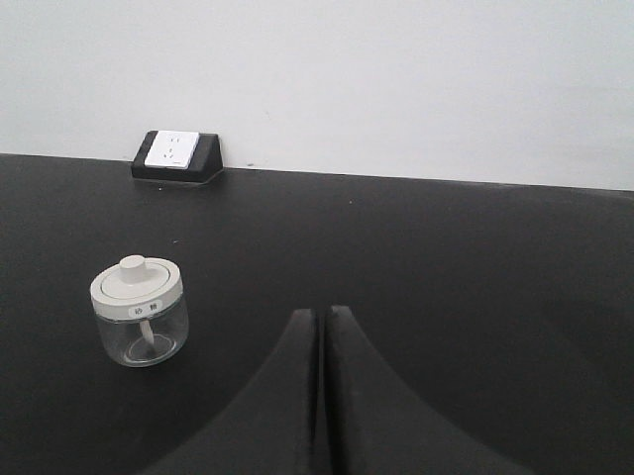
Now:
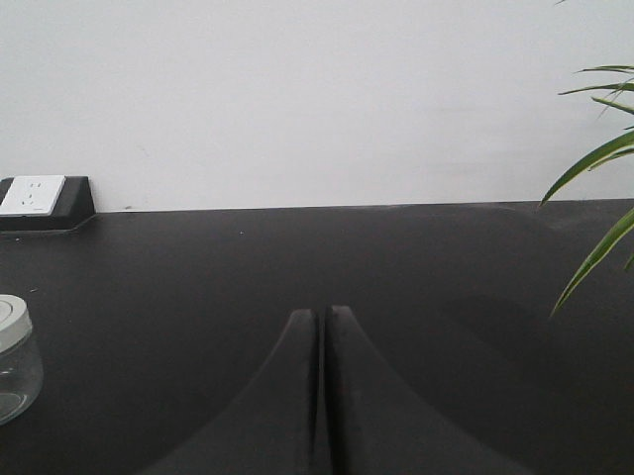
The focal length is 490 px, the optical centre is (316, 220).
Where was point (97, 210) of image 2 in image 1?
[224, 165]
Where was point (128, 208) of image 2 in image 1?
[250, 165]
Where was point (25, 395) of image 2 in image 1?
[175, 341]
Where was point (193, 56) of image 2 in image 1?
[320, 26]
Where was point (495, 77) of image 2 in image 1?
out of view
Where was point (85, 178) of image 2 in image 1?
[216, 136]
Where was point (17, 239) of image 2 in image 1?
[160, 189]
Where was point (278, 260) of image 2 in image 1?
[384, 236]
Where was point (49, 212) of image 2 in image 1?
[185, 166]
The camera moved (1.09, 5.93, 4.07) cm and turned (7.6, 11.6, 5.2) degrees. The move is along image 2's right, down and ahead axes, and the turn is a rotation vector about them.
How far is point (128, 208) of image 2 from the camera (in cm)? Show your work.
Same point in image 1: (250, 165)
Lens distortion: small
Corrected for the turn = (250, 165) rotated by (-7.6, -11.6, -5.2) degrees = (143, 240)
Disparity in y = 240 - 208 = 32 px
Pixels from centre = 240 - 220 = 20 px
Depth = (focal length × move down - pixels from centre × move ahead) / disparity = (490 × 5.93 - 20 × 4.07) / 32 = (2905.7 - 81.4) / 32 = 2824.3 / 32 = 88.3 cm
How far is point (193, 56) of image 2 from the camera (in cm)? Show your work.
Same point in image 1: (320, 26)
Lens distortion: small
Corrected for the turn = (320, 26) rotated by (-7.6, -11.6, -5.2) degrees = (207, 99)
Disparity in y = 99 - 56 = 43 px
Pixels from centre = 99 - 220 = -121 px
Depth = (focal length × move down - pixels from centre × move ahead) / disparity = (490 × 5.93 - (-121) × 4.07) / 43 = (2905.7 - (-492.47)) / 43 = 3398.17 / 43 = 79.0 cm
